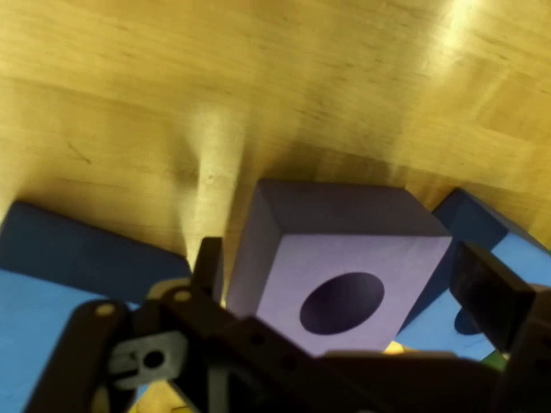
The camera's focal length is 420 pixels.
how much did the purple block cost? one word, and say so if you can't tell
unknown
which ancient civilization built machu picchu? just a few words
the inca empire
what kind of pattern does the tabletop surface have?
light wood grain
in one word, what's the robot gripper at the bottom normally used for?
grasping
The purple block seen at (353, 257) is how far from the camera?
~16.2 cm.
